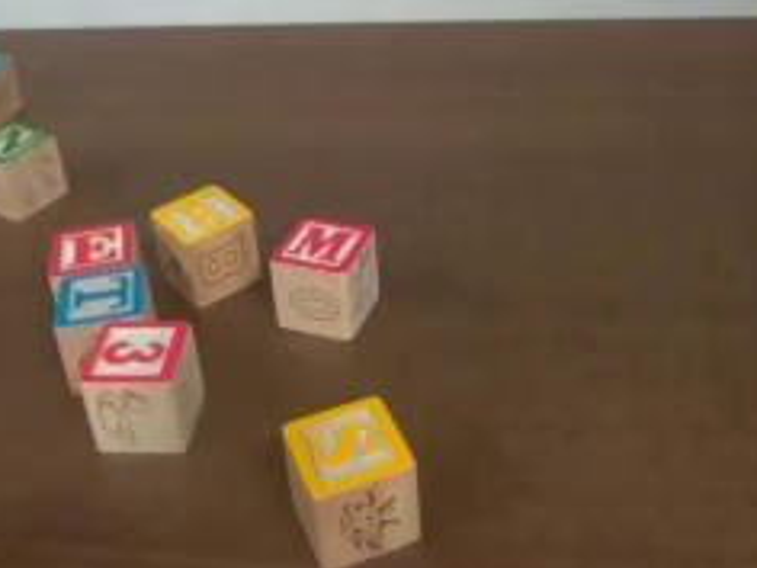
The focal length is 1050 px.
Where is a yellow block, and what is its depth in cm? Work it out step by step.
Pixel: (344, 441)
Edge pixels: (297, 464), (400, 430)
Apparent size = √((400 − 297)² + (464 − 430)²) = 108 px
True size ≈ 3.1 cm
Distance = focal length × true size / apparent size = 1050 × 3.1 / 108 = 30.1 cm
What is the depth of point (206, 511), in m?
0.316
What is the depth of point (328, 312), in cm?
37.8
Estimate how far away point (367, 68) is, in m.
0.582
